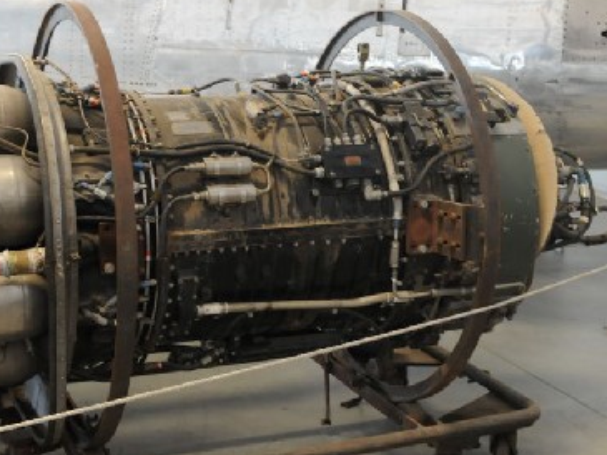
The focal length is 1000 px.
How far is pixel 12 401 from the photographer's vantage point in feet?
12.5

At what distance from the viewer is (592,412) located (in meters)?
5.07

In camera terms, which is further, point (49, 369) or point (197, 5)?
point (197, 5)

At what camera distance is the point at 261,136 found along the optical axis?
3.71 metres

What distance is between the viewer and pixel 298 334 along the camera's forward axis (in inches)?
156

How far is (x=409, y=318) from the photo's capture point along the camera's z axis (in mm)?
4012

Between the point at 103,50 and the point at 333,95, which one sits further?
the point at 333,95

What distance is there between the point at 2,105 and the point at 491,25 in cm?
331

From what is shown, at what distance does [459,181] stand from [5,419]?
198cm

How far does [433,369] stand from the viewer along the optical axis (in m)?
5.49

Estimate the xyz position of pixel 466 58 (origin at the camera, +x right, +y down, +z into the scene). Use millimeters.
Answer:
(963, -998, 5925)

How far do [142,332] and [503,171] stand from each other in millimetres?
1493

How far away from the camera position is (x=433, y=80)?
13.4 ft

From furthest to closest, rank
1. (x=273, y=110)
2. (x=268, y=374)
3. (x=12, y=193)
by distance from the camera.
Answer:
(x=268, y=374)
(x=273, y=110)
(x=12, y=193)

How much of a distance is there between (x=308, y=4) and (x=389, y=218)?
2593 mm

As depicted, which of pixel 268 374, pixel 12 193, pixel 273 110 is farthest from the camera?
pixel 268 374

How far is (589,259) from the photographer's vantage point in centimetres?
878

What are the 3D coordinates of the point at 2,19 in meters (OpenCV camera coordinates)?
(-1.83, -1.27, 6.04)

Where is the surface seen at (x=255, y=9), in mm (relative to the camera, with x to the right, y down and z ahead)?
(-288, -1308, 5961)

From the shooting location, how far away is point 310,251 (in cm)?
363

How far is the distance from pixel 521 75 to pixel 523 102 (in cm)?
177

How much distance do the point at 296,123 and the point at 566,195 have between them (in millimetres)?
1305

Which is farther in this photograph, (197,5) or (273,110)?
(197,5)
